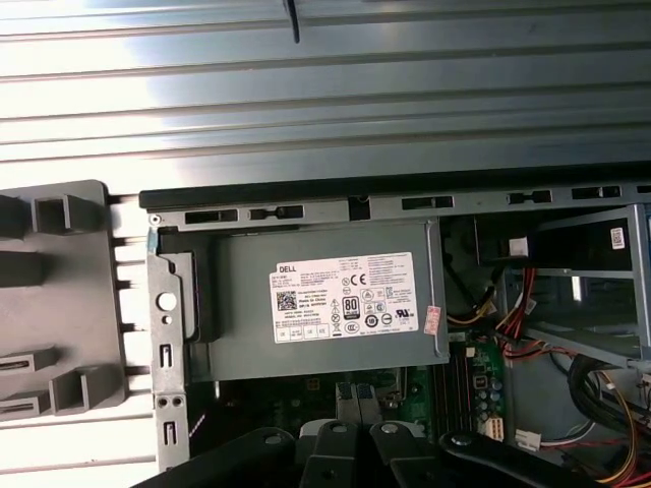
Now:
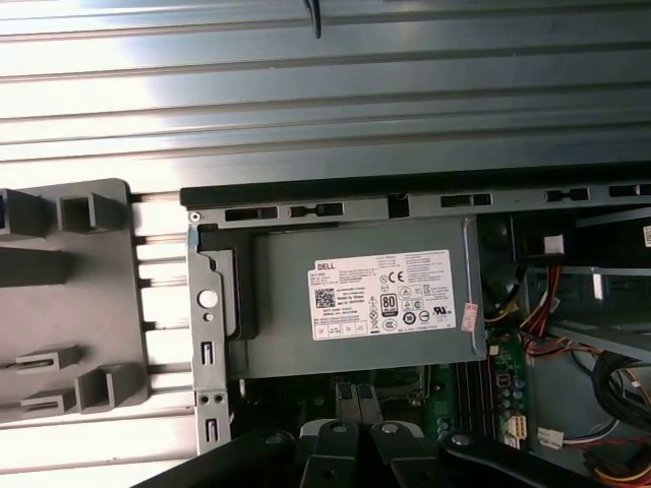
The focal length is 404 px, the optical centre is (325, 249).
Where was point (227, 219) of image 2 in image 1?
[187, 221]
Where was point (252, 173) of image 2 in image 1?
[230, 174]
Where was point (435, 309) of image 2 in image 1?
[398, 312]
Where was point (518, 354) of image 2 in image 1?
[496, 356]
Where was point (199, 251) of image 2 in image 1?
[158, 254]
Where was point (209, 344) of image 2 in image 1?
[167, 346]
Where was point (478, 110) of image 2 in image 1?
[457, 111]
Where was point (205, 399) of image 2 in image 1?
[164, 401]
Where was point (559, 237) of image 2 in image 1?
[524, 239]
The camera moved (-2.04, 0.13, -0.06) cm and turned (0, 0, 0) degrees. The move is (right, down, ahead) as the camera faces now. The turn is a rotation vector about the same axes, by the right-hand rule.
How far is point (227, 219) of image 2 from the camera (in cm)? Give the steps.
In image 1: (187, 221)
Lens distortion: small
Corrected for the turn = (187, 221) rotated by (0, 0, 0) degrees = (187, 221)
Disparity in x = 187 - 227 = -40 px
Pixels from centre = 187 - 325 = -138 px
Depth = (focal length × move right - pixels from centre × move ahead) / disparity = (404 × (-2.04) - (-138) × (-0.06)) / (-40) = (-824.16 - 8.28) / (-40) = -832.44 / (-40) = 20.8 cm
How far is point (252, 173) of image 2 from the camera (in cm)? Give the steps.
In image 1: (230, 174)
Lens distortion: small
Corrected for the turn = (230, 174) rotated by (0, 0, 0) degrees = (230, 174)
Disparity in x = 230 - 252 = -22 px
Pixels from centre = 230 - 325 = -95 px
Depth = (focal length × move right - pixels from centre × move ahead) / disparity = (404 × (-2.04) - (-95) × (-0.06)) / (-22) = (-824.16 - 5.7) / (-22) = -829.86 / (-22) = 37.7 cm
